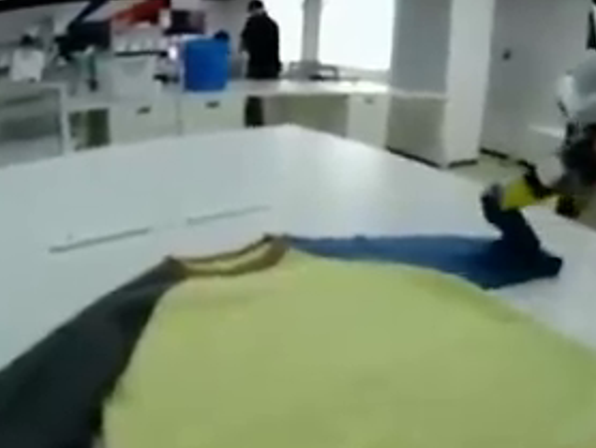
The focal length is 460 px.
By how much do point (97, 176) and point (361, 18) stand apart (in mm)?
5376

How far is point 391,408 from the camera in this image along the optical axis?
27.4cm

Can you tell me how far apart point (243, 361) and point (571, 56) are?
16.298 feet

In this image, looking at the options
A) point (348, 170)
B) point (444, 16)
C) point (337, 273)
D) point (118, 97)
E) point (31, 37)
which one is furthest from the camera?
point (31, 37)

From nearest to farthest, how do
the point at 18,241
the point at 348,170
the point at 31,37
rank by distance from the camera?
the point at 18,241 < the point at 348,170 < the point at 31,37

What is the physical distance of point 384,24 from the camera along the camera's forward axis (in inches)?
200.64

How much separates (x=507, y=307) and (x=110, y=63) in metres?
2.39

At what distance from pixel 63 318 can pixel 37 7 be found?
6.64m

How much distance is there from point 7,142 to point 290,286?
2.16 metres

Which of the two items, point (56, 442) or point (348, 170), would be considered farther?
point (348, 170)

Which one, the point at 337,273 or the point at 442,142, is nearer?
the point at 337,273

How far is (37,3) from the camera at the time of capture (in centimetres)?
509.1

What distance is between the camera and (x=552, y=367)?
0.31m

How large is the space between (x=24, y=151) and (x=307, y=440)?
7.513 ft

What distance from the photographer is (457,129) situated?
14.266 ft

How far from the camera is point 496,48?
181.48 inches

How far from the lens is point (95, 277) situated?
43.1 centimetres

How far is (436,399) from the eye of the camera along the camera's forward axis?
0.28m

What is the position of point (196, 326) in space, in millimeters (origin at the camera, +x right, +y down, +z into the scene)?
(-81, 80, 349)

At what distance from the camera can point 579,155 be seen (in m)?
0.36

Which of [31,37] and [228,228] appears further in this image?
[31,37]

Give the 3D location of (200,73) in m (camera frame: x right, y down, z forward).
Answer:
(-0.601, -0.944, 2.690)

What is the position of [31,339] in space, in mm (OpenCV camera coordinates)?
(-224, 90, 324)
